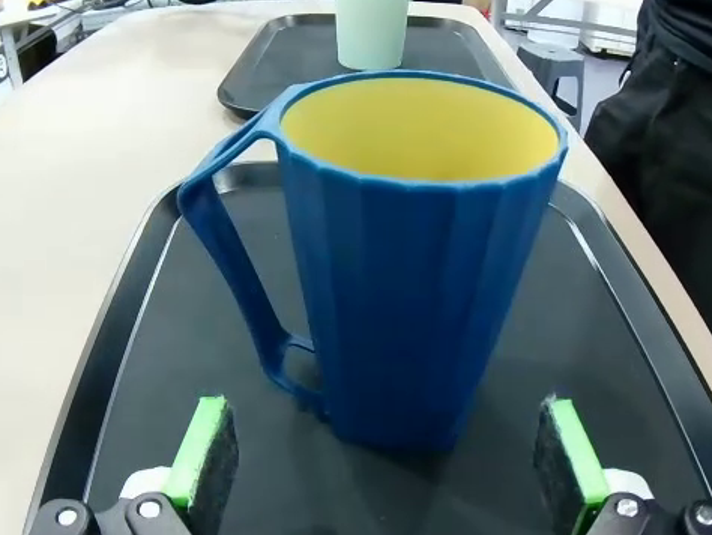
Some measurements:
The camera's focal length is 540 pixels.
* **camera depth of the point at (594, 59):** 339.9 cm
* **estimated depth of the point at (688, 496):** 17.3 cm
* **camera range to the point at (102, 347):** 22.2 cm
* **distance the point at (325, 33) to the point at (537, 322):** 51.8 cm
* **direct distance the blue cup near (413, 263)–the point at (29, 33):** 227.7 cm
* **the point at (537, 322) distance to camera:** 25.2 cm
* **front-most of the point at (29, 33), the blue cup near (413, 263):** The blue cup near (413, 263)
